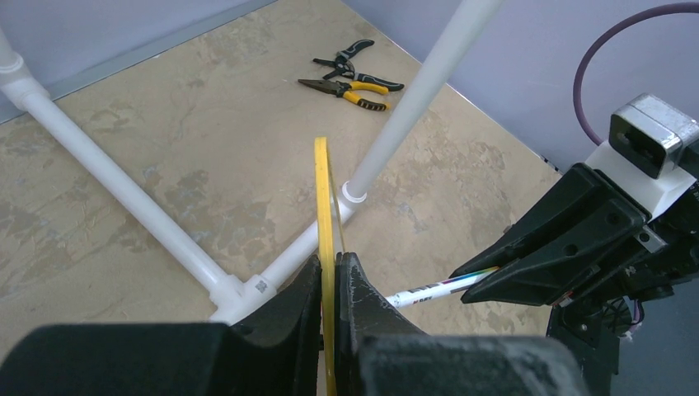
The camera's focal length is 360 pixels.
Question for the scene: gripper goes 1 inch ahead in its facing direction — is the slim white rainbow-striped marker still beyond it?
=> yes
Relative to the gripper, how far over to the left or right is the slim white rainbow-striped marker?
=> Estimate: 3.1 inches right.
